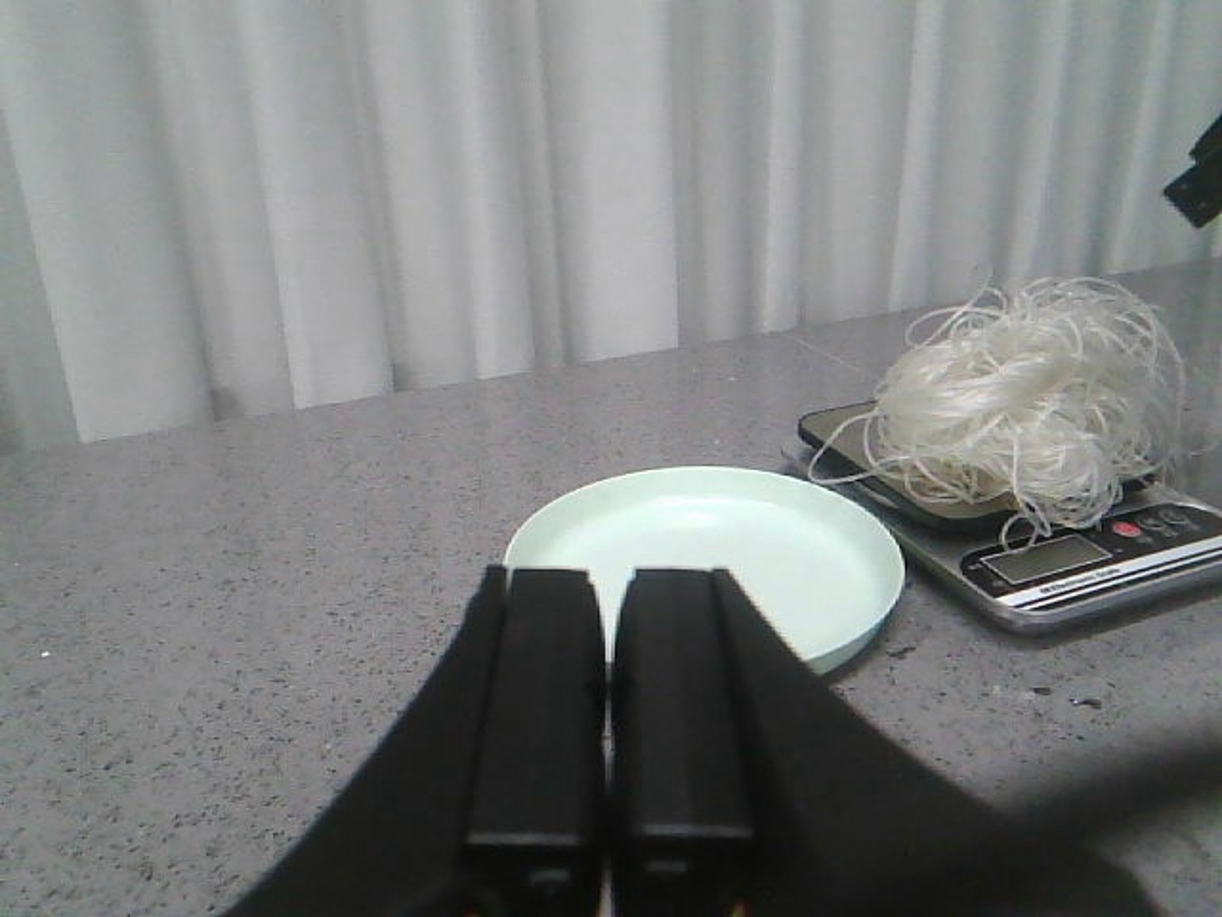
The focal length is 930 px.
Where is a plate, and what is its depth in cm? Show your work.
Location: (841, 602)
Edge pixels: (503, 560), (905, 575)
Span in the image = sqrt((905 - 503)**2 + (575 - 560)**2) = 402 px
Actual span ~ 18.3 cm
Distance = focal length * actual span / span in the image = 930 * 18.3 / 402 = 42.3 cm
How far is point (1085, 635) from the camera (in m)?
0.40
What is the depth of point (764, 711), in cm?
8.1
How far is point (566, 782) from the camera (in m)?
0.08
